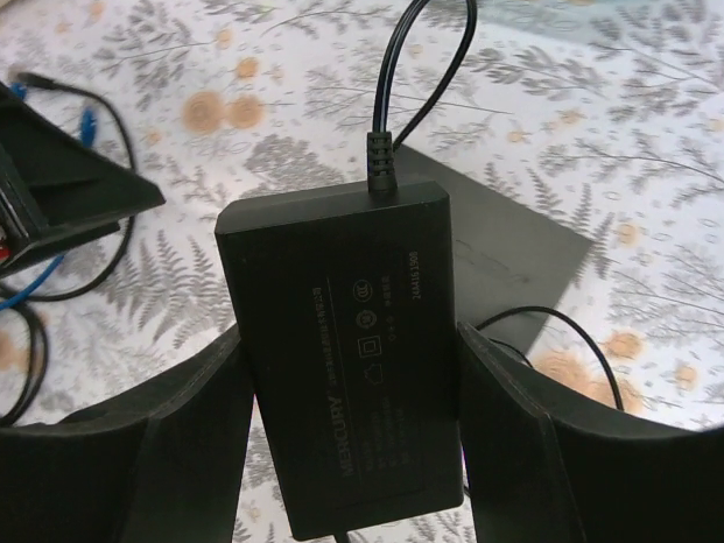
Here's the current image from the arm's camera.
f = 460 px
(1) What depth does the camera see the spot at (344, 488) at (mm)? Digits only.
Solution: 140
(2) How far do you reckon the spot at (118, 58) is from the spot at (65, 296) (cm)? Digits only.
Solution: 22.5
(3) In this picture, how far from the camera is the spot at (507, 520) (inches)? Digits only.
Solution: 3.7
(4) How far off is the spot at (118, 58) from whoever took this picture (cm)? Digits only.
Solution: 42.3
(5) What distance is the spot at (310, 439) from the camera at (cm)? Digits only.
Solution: 13.3
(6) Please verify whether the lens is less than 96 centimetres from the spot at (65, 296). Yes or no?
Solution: yes
